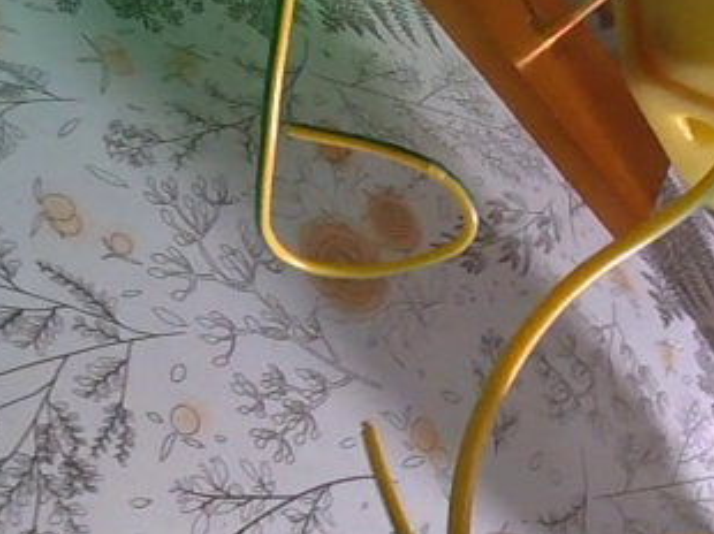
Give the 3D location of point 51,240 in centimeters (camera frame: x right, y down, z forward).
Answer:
(-8.4, -0.7, 24.3)

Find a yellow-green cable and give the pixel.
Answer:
(266, 111)

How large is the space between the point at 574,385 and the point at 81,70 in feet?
0.77

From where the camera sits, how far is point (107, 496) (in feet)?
0.72

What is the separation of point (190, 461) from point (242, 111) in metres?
0.14

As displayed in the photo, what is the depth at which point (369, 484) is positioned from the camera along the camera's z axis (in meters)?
0.28

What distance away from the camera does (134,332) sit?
9.73 inches

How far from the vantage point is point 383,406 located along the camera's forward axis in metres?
0.30

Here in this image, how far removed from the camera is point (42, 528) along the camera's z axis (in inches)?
8.06

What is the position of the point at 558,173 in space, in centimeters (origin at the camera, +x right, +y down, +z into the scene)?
(10.4, -4.8, 46.9)

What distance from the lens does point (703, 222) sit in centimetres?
57.1

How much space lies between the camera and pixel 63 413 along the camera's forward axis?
0.22m

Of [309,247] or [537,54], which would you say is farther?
[537,54]

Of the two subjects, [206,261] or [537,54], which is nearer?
[206,261]

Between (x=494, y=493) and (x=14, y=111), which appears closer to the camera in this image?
(x=14, y=111)

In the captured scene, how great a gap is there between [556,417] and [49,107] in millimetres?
225

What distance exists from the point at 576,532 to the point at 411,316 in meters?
0.10

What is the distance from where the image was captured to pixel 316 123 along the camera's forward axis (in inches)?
13.79
